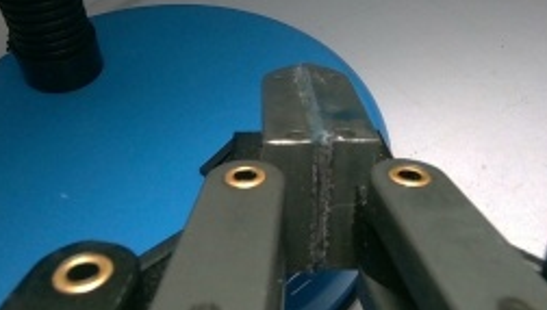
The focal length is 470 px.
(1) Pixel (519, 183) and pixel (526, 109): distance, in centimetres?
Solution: Roughly 4 cm in a straight line.
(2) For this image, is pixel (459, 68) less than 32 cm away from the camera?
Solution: Yes.
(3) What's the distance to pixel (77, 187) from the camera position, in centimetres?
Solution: It's about 12 cm away.
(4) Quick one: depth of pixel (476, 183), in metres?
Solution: Close to 0.16 m.
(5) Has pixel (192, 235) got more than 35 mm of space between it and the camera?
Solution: Yes.
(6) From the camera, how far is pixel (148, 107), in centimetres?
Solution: Looks like 14 cm.
